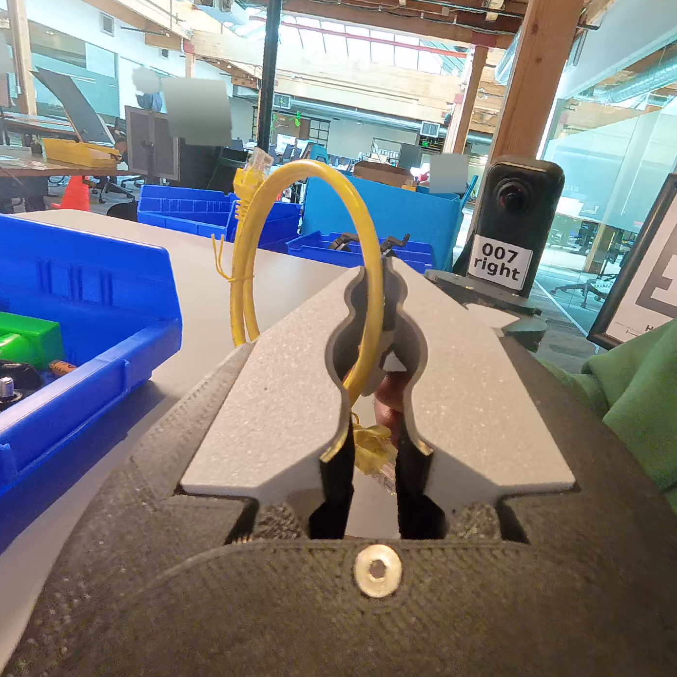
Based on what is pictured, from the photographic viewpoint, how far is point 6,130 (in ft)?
13.65

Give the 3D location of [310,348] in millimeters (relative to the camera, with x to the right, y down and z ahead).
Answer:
(-6, 2, 94)

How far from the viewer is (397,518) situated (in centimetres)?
23.3

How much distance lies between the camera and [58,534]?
0.21 meters

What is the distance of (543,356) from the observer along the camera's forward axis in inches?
104.34

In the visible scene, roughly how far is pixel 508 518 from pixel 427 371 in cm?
3.3

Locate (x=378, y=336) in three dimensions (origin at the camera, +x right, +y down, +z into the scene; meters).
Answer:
(0.015, -0.001, 0.138)

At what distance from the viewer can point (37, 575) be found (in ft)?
0.62

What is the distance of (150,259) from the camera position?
11.50 inches

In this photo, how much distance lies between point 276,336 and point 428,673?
70mm

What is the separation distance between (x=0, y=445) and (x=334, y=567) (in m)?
0.19

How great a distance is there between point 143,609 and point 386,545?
0.099 feet

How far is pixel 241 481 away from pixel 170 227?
2.646ft

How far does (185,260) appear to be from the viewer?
605 millimetres

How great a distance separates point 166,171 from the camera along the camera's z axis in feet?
6.68

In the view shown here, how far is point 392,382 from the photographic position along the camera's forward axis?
0.23m

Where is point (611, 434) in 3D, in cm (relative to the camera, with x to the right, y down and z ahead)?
(5.1, 1.7, 7.0)
